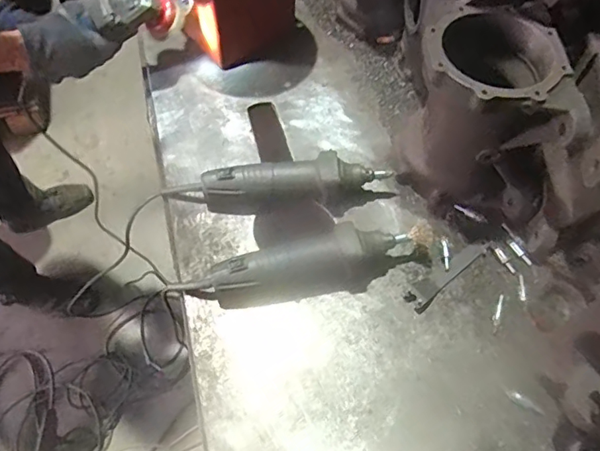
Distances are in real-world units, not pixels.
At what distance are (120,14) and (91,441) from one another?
1002mm

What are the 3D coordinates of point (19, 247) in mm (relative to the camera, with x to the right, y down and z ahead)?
(-834, 64, 1533)

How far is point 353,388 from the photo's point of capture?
646mm

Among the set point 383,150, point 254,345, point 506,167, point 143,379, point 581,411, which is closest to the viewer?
point 581,411

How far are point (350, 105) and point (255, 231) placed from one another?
0.286m

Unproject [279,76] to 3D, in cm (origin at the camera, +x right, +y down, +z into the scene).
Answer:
(-3.7, -26.3, 91.1)

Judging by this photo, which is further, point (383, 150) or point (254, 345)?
point (383, 150)

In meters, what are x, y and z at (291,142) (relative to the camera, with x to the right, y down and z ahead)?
(-0.015, -0.138, 0.856)

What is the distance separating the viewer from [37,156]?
1.658 meters

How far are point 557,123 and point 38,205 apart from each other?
140.5 centimetres

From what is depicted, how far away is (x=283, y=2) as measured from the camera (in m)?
0.892

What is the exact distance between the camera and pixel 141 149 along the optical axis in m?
1.865

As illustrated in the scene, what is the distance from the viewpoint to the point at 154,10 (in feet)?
2.724

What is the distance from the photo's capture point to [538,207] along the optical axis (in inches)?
29.42

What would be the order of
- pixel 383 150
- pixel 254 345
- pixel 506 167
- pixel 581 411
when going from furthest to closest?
pixel 383 150 → pixel 506 167 → pixel 254 345 → pixel 581 411

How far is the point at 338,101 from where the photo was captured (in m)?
0.891

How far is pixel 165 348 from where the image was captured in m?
1.367

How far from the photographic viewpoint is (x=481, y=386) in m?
0.652

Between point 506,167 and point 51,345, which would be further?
point 51,345

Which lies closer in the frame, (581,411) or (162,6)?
(581,411)

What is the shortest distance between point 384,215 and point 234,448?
0.378 meters

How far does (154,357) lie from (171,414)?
0.517 ft

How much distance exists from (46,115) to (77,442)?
1.052 metres
